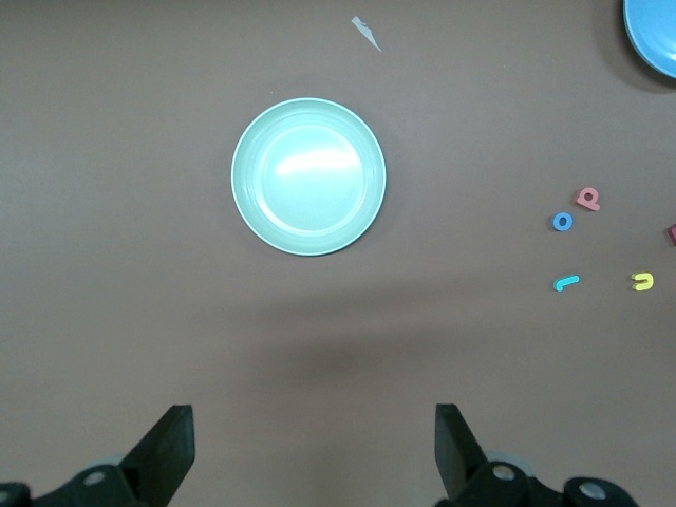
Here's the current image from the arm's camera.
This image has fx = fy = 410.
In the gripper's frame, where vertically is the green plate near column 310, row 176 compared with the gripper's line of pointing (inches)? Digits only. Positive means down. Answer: -5.3
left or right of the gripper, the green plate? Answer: left
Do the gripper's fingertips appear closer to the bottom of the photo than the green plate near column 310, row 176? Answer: yes
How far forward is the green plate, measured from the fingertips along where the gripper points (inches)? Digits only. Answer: 15.3
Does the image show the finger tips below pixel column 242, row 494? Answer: no
